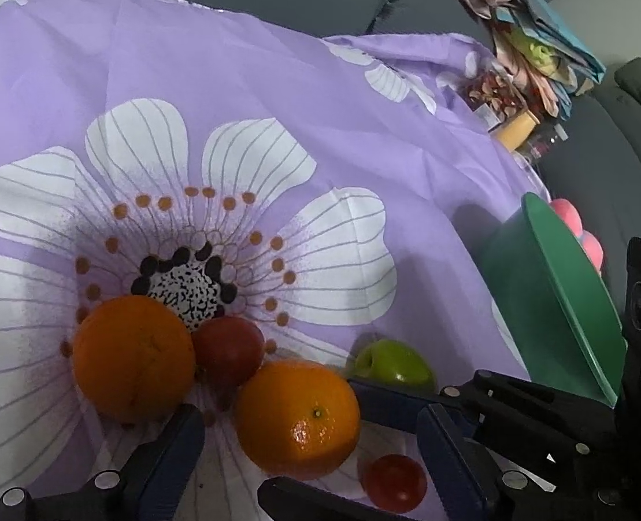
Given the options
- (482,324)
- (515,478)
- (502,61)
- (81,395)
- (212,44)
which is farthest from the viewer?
(502,61)

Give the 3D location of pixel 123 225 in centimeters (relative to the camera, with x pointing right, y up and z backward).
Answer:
(-7.2, 1.5, -11.7)

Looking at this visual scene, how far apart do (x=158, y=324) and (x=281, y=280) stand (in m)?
0.067

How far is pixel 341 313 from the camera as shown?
6.78 inches

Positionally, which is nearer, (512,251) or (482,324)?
(482,324)

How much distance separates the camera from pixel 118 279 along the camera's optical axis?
116mm

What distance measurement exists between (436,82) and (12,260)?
66.6 cm

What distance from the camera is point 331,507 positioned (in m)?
0.074

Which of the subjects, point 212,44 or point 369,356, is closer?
point 369,356

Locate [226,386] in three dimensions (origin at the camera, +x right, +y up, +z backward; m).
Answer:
(-0.035, -0.046, -0.122)

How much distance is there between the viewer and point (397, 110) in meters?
0.377

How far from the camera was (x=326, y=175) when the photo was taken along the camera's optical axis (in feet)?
0.633

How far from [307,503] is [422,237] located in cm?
17.2

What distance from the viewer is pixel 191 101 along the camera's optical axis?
0.192m

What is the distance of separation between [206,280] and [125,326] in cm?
4.9

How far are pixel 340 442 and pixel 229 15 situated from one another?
42.6 centimetres

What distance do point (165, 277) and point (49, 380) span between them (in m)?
0.059

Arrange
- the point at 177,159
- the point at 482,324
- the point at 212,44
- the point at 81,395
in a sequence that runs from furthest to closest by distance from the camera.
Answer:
the point at 212,44, the point at 482,324, the point at 177,159, the point at 81,395

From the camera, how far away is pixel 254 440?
4.08 inches

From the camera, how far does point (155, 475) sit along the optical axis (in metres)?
0.068

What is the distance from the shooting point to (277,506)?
0.081 m

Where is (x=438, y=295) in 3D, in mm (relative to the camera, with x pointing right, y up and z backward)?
(71, -20, -203)
